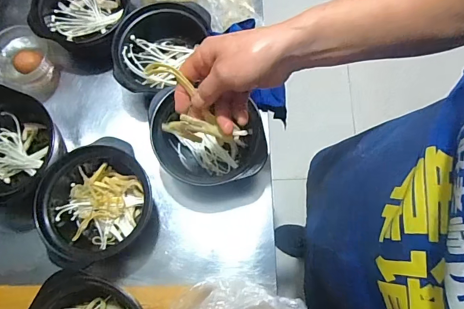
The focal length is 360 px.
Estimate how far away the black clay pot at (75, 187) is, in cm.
56.8
